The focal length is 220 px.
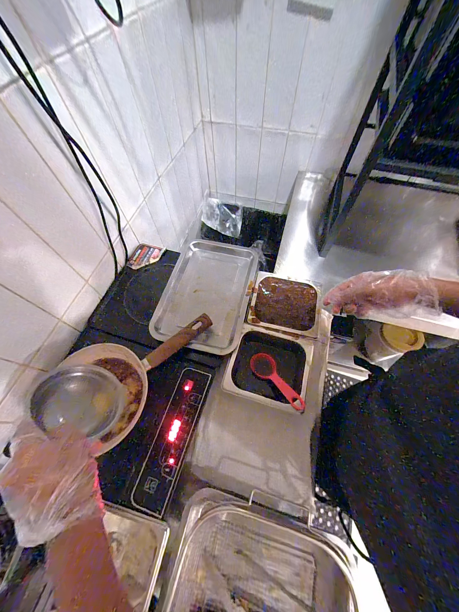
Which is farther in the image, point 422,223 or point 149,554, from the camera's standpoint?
point 422,223

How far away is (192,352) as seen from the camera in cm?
49.3

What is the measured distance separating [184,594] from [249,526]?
0.139 metres

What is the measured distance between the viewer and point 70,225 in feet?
1.471

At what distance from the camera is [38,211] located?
386mm

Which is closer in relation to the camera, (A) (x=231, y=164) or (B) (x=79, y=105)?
(B) (x=79, y=105)

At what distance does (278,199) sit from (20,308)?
42.46 inches

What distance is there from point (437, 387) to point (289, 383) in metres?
0.252

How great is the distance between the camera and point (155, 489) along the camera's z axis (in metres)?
0.400

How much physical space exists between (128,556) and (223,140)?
1283 millimetres

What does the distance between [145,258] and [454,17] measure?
0.704m

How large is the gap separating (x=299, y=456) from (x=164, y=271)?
1.811 feet

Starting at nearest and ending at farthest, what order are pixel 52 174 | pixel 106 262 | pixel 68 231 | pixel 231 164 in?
1. pixel 52 174
2. pixel 68 231
3. pixel 106 262
4. pixel 231 164

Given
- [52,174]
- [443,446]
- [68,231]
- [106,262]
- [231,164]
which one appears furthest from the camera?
[231,164]

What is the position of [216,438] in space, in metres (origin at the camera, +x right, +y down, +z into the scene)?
(-0.027, 0.285, 0.477)

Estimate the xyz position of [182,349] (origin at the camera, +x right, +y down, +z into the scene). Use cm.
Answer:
(-10.4, 9.4, 48.8)

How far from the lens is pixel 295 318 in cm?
54.3

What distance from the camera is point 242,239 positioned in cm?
121.6

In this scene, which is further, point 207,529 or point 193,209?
point 193,209

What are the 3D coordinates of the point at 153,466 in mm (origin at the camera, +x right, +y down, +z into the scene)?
(-142, 302, 416)

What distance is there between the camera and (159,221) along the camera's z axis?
767 millimetres

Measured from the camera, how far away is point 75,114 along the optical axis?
1.324ft

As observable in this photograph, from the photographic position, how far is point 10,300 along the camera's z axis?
0.379m
